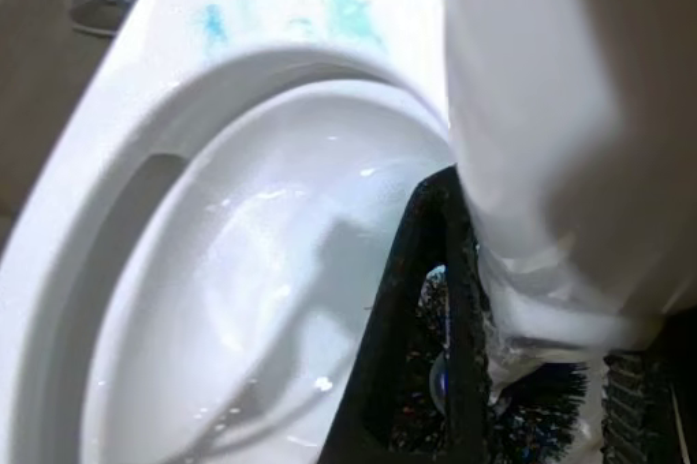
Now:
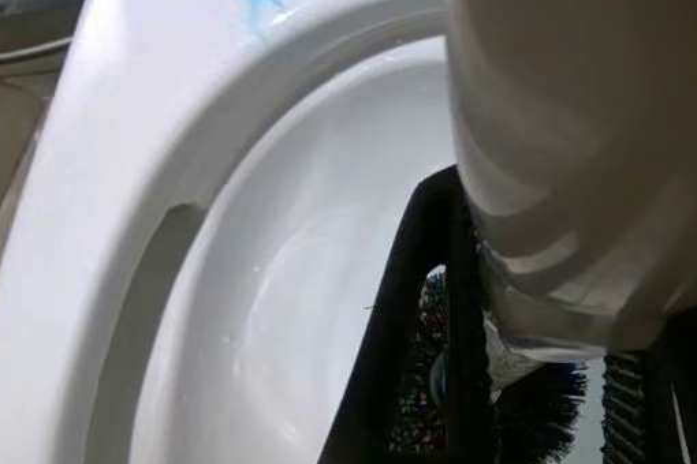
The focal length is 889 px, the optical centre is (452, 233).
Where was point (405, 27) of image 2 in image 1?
[322, 69]
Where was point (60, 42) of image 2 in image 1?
hidden
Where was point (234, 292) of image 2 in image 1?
[203, 222]
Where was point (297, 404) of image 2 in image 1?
[236, 312]
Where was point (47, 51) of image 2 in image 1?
hidden
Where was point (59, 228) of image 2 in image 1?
[82, 150]
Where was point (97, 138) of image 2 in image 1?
[114, 100]
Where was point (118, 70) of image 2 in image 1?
[134, 62]
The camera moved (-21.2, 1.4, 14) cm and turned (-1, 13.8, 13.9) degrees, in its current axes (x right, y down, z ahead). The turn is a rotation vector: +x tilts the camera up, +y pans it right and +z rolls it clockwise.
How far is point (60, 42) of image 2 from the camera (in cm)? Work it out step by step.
Match in image 1: hidden, so can't triangulate
Depth by eye ≈ 48.4 cm
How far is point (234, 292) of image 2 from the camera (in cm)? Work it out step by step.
Match in image 1: (203, 222)
Lens distortion: small
With the camera's turn undone = (203, 222) rotated by (1, -13.8, -13.9) degrees = (-44, 299)
Shift in x = -44 − 234 = -278 px
Pixels from centre = -44 − 452 = -496 px
Depth = (focal length × move right − pixels from centre × move ahead) / shift = (889 × (-21.2) − (-496) × 14) / (-278) = (-18846.8 − (-6944)) / (-278) = -11902.8 / (-278) = 42.8 cm
